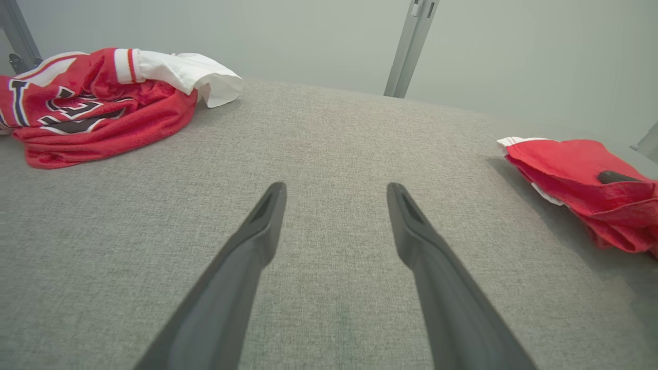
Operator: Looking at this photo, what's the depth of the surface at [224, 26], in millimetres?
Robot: 566 mm
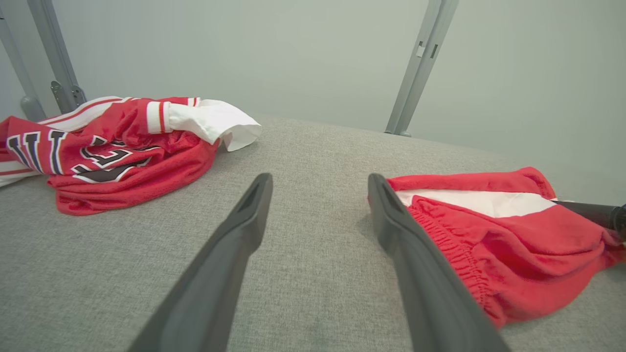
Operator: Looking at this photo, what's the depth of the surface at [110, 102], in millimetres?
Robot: 259 mm
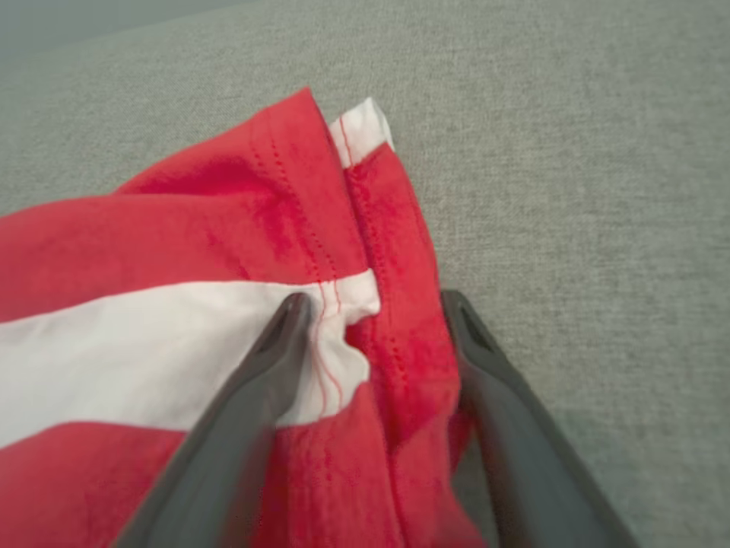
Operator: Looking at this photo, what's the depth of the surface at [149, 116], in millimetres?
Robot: 148 mm
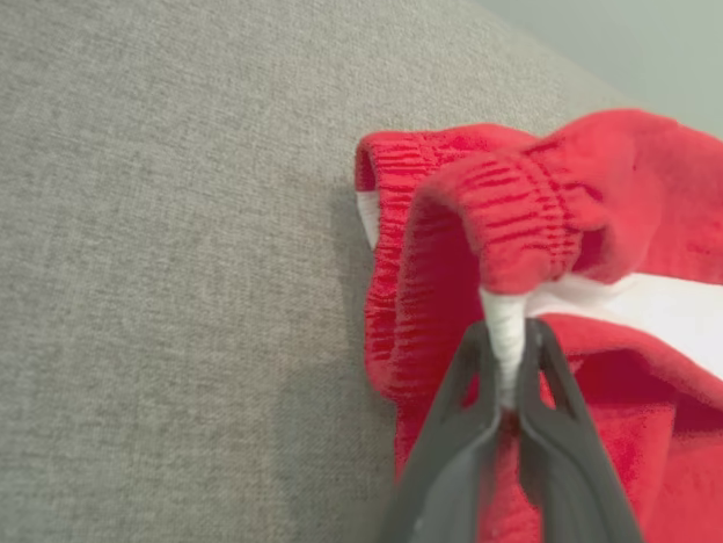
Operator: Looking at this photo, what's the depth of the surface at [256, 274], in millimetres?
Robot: 152 mm
